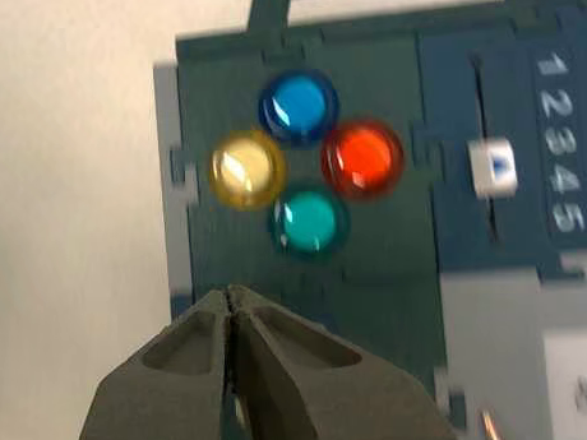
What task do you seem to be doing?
I seem to be working at a panel of controls, perhaps about to press a button or move the slider.
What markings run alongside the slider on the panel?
White numbers 1 to 5
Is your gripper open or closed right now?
My gripper is closed, with its fingertips together.
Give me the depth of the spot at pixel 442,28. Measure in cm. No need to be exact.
23 centimeters
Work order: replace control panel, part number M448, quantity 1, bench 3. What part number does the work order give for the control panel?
The work order gives part number M448.
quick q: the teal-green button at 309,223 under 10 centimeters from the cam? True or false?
false
